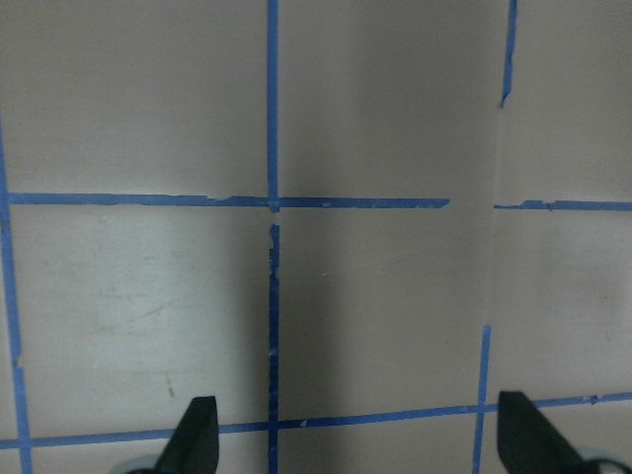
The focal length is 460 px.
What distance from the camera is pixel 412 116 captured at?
0.468 m

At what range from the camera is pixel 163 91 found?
42.1cm

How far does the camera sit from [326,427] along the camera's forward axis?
19.70 inches

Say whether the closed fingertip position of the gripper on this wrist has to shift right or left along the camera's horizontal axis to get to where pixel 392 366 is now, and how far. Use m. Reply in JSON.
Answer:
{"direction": "right", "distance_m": 0.069}

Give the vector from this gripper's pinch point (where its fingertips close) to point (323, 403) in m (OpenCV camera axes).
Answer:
(-0.007, 0.121, 0.335)

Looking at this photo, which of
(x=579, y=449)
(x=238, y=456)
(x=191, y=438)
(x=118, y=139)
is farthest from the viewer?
(x=579, y=449)

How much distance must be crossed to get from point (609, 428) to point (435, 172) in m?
0.405

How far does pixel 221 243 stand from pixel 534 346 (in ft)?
1.241

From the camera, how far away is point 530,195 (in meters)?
0.506

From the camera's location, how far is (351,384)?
498mm

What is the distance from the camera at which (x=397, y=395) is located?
0.511 metres

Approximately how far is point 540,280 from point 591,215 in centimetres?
9.5

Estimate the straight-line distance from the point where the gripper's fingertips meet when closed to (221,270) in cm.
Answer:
31.5

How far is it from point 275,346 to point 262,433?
3.82 inches

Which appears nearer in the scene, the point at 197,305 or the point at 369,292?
the point at 197,305

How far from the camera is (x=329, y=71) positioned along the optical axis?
1.464ft

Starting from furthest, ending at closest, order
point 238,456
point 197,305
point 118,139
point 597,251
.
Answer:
point 597,251 → point 238,456 → point 197,305 → point 118,139

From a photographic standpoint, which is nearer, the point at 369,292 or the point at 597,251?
the point at 369,292

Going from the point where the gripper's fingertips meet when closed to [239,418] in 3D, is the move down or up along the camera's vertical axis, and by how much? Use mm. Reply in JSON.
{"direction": "down", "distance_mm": 131}

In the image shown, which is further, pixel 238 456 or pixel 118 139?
pixel 238 456

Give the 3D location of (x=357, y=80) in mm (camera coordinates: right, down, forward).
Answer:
(39, -157, 452)

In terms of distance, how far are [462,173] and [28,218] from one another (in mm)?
426

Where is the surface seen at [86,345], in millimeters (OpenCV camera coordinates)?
(-224, 102, 440)

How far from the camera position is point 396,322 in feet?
1.633

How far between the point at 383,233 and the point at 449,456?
280mm

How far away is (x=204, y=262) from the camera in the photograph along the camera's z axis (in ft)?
1.477

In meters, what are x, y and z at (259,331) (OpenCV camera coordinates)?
(-0.061, 0.095, 0.471)
